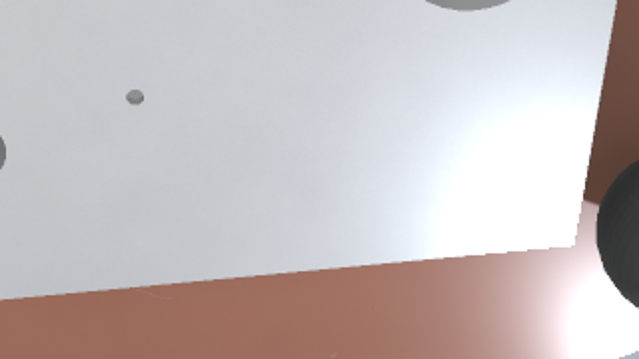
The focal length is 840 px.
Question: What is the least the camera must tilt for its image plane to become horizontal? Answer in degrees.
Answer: ~35 degrees

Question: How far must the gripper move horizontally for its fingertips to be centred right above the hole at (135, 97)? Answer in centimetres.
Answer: ~3.8 centimeters

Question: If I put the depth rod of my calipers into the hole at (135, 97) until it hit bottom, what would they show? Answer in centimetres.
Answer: ~0.3 centimeters

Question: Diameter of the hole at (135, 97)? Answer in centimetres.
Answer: ~0.4 centimeters

